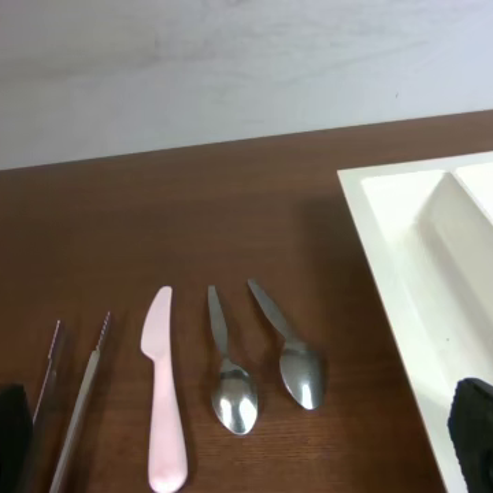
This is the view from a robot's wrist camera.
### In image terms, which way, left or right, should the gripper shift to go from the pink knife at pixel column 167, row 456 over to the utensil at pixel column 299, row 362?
Right

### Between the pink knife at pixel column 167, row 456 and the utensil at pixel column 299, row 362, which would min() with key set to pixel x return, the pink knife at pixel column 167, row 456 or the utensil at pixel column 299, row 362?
The pink knife

